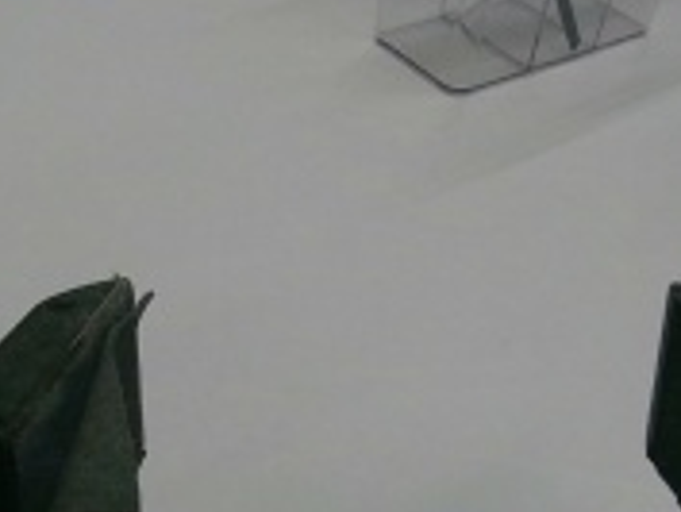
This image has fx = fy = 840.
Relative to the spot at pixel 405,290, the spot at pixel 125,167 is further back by 1.8 inches.
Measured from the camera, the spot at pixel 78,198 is 12.9 inches away.
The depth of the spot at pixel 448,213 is 13.0 inches.
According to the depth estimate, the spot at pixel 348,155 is 13.9 inches from the camera.
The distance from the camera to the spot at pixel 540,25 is 15.5 inches.
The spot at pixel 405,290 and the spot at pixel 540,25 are 6.6 inches apart.
